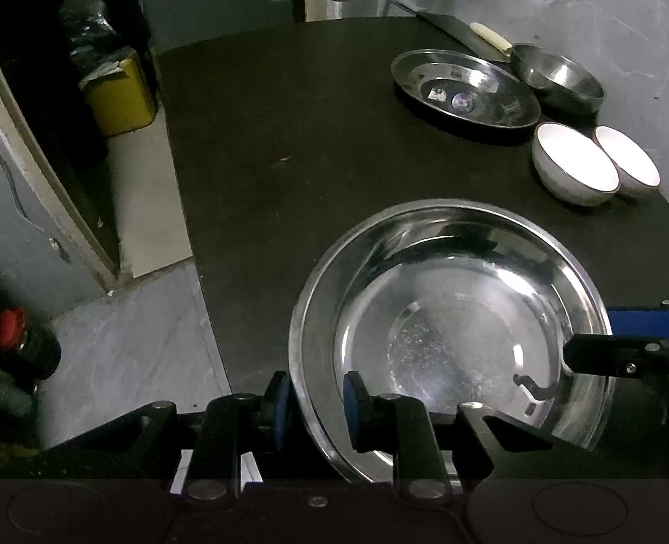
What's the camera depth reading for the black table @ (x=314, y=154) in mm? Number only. 289
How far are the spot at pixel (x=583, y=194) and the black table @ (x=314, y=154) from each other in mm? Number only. 221
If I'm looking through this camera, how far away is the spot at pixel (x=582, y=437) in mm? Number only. 135
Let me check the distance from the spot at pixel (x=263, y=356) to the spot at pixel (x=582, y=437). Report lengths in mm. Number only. 171
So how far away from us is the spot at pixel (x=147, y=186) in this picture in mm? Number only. 1289
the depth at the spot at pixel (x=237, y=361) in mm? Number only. 195
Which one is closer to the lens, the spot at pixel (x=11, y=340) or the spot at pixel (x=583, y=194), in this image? spot at pixel (x=583, y=194)
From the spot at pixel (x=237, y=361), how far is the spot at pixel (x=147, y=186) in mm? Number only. 1336
